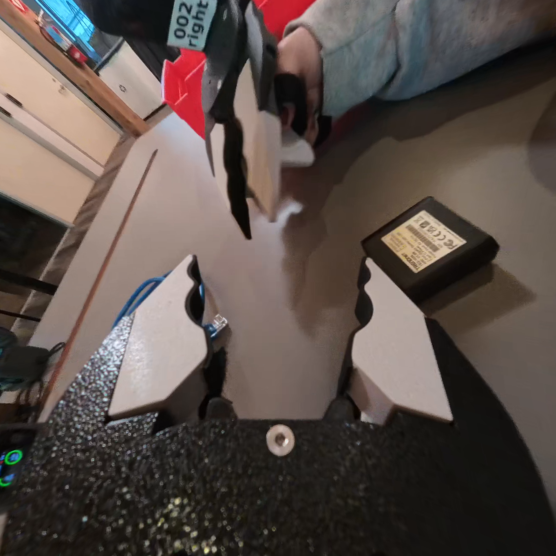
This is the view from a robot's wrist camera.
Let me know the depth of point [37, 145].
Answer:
The distance between the camera and point [37, 145] comes out to 3193 millimetres.
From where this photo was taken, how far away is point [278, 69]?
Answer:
From where the picture was taken, point [278, 69] is about 169 millimetres away.
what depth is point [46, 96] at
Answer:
Looking through the camera, point [46, 96] is about 3354 millimetres away.
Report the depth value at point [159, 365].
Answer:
Point [159, 365] has a depth from the camera of 68 millimetres.
